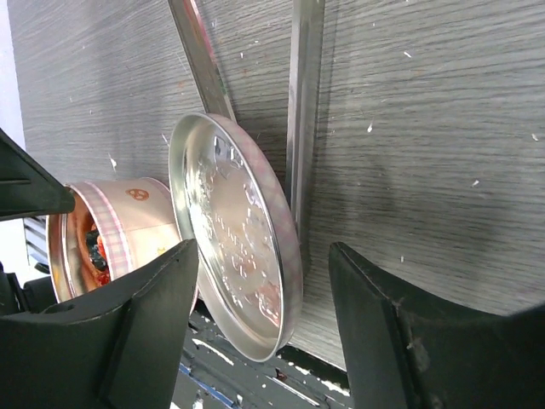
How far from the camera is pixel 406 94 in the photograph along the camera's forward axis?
0.461 ft

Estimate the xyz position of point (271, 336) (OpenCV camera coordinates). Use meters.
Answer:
(0.002, 0.072, 0.187)

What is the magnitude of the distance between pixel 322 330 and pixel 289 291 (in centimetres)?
6.4

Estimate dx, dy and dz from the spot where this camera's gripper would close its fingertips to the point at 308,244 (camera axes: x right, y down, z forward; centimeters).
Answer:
(2.5, 0.2, 3.5)

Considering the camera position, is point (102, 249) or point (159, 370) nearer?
point (159, 370)

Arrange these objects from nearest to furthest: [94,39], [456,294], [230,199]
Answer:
[456,294]
[230,199]
[94,39]

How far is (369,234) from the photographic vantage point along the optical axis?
16.0cm

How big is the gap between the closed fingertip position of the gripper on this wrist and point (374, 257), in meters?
0.055

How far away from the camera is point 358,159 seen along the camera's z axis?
159 millimetres

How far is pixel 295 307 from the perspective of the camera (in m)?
0.142

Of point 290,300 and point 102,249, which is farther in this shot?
point 102,249

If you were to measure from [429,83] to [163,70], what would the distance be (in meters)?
0.197

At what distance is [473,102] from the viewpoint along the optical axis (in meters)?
0.125

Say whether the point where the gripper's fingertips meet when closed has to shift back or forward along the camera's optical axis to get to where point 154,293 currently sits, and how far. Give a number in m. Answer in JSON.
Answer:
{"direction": "back", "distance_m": 0.054}

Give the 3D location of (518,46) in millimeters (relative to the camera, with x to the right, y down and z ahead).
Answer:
(86, -56, 114)

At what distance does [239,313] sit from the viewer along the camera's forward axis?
0.216 meters

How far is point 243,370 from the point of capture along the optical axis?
237 millimetres

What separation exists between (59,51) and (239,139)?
0.375m

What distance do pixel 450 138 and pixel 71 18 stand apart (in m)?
0.404

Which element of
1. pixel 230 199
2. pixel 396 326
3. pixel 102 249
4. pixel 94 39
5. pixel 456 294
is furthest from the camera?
pixel 94 39

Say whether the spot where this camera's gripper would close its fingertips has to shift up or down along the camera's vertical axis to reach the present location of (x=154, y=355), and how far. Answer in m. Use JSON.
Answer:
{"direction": "down", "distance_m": 0.025}

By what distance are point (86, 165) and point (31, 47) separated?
0.219m

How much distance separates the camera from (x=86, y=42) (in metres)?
0.339

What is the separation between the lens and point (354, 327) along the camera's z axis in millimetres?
110

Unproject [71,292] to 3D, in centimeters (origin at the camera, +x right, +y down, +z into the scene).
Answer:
(-17.3, 7.4, 29.2)

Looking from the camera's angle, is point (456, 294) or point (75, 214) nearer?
point (456, 294)

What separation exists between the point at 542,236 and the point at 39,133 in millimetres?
574
